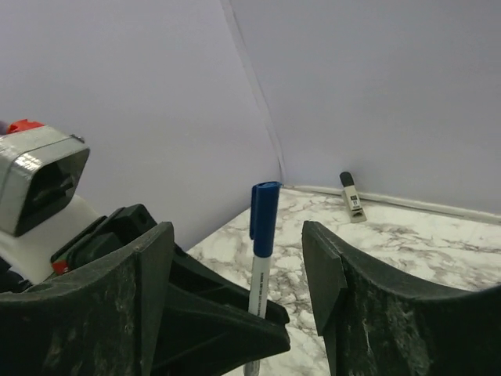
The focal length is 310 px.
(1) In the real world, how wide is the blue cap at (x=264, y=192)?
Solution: 13 mm
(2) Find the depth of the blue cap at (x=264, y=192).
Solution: 151 mm
